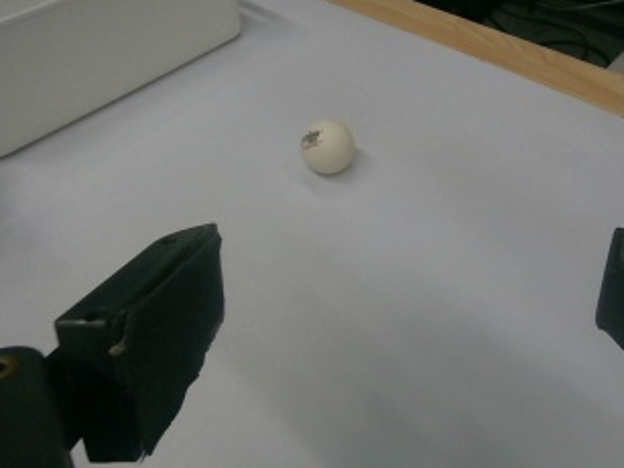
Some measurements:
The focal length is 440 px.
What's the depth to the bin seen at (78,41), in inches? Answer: 13.5 inches
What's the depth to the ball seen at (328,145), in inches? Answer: 12.2 inches
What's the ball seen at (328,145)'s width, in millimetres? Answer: 37 millimetres
